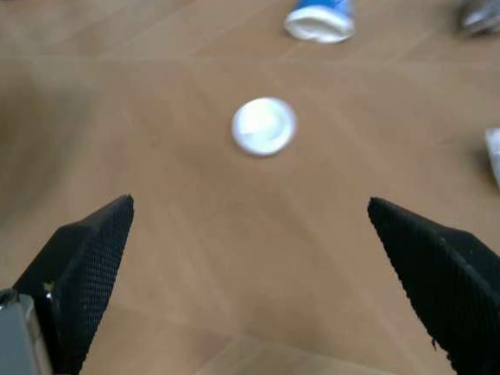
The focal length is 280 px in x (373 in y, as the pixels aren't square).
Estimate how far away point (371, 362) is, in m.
0.311
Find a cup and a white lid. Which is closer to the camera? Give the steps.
Cup: at (320, 14), depth ≈ 52.9 cm
White lid: at (264, 124), depth ≈ 47.2 cm
Comparison: 47.2 < 52.9
Closer: white lid
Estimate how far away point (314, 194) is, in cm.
41.2
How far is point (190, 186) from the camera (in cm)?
45.4
